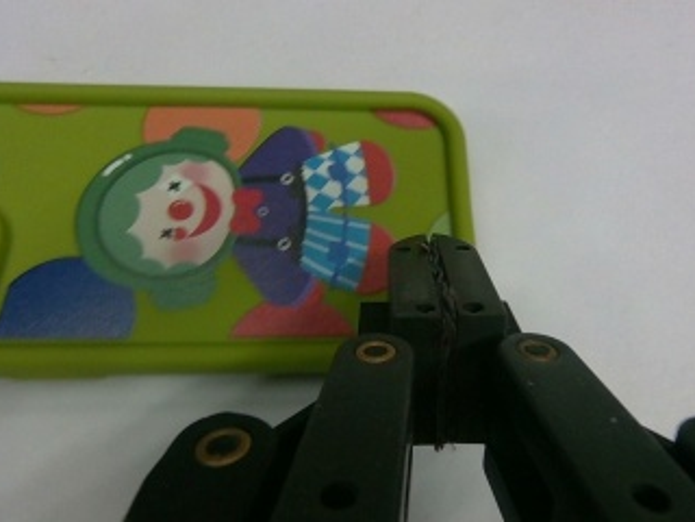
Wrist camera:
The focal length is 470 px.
Prompt: Which has the larger distance to the camera, pixel 667,114 or pixel 222,316?
Response: pixel 667,114

Prompt: Which has the larger distance to the camera, pixel 253,57 or pixel 316,142?
Response: pixel 253,57

Prompt: In this photo, does the green phone case at pixel 194,218 lie less than 80 mm from the point the shot was taken from?
Response: no

